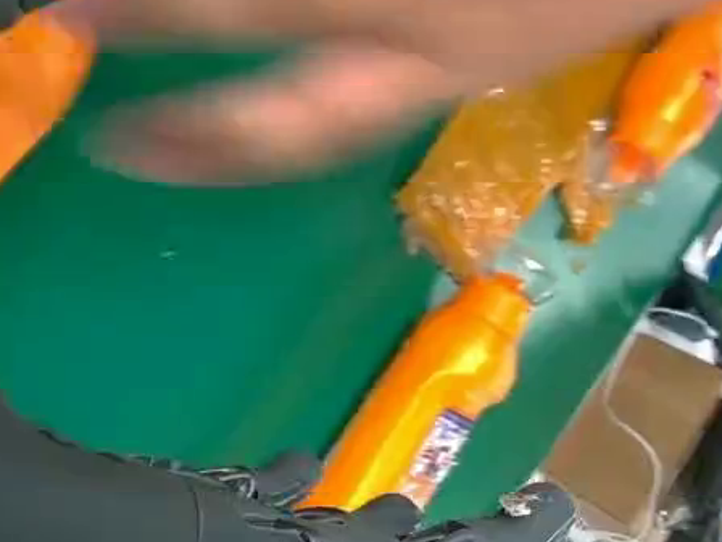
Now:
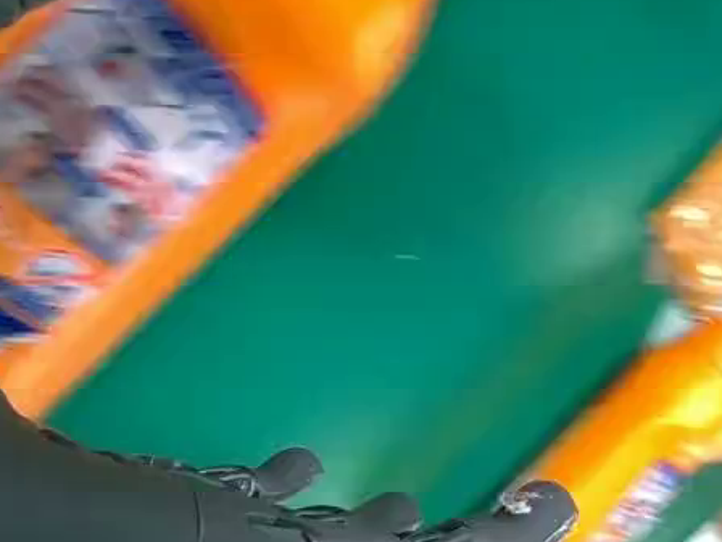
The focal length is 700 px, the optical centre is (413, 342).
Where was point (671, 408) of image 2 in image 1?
[449, 361]
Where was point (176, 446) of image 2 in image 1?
out of view
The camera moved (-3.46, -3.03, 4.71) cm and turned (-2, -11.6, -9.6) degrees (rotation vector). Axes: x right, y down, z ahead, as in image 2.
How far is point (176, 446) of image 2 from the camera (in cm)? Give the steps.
In image 1: out of view, so can't triangulate
Estimated depth ≈ 27.9 cm
